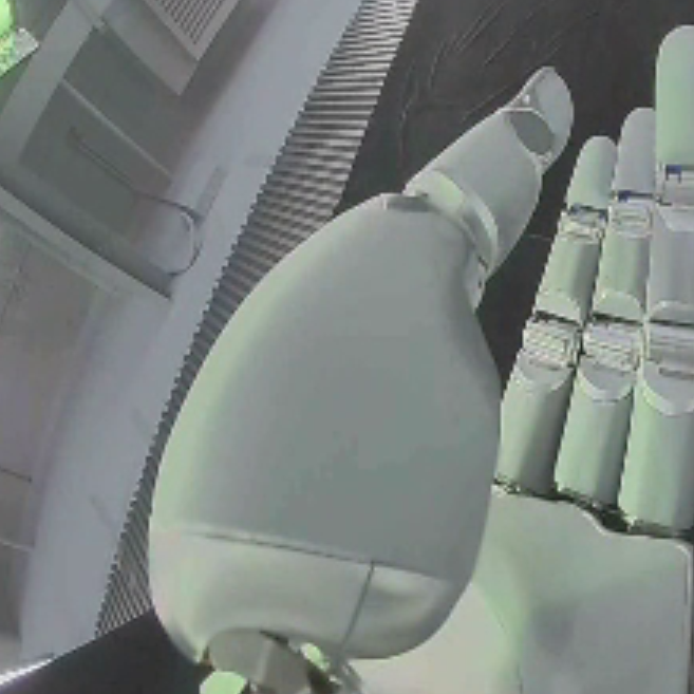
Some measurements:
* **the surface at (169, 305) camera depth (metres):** 1.60
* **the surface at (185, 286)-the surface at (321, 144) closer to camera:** surface at (321, 144)
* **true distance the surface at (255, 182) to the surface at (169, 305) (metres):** 0.50
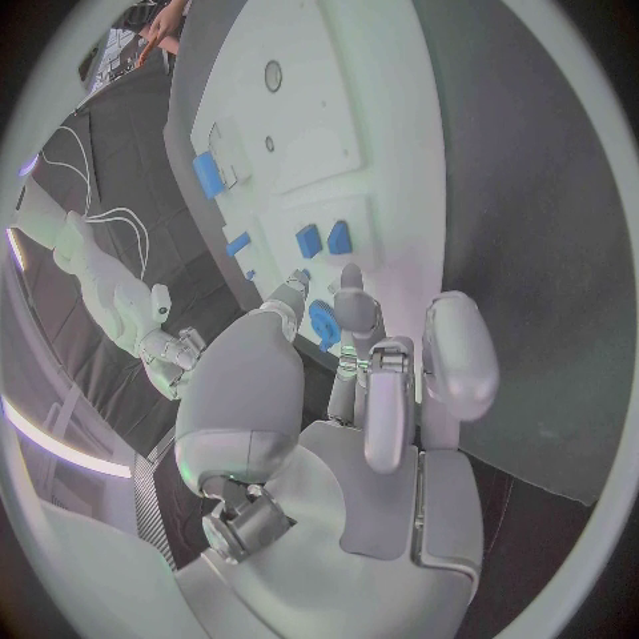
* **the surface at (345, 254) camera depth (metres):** 0.16
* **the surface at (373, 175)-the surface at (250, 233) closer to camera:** surface at (373, 175)
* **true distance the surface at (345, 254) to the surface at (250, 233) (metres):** 0.19
